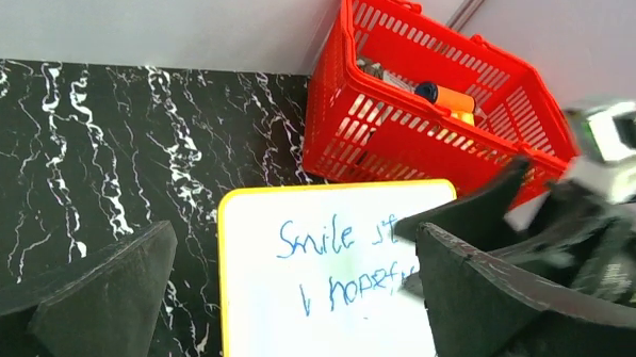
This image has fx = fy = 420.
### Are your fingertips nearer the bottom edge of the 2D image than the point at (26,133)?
yes

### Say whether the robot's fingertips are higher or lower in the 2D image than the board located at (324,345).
higher

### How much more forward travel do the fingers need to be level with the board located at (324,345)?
0.075 m

